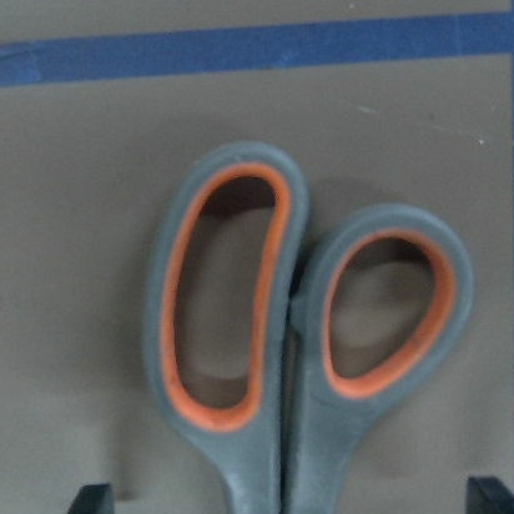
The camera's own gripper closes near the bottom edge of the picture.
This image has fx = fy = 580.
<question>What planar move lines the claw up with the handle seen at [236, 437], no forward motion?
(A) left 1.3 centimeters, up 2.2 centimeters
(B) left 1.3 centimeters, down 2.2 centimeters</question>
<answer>A</answer>
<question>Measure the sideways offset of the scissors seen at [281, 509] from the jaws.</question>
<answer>Left 0.2 centimeters</answer>
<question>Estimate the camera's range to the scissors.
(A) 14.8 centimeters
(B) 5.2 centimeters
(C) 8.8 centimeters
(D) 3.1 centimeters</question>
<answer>A</answer>
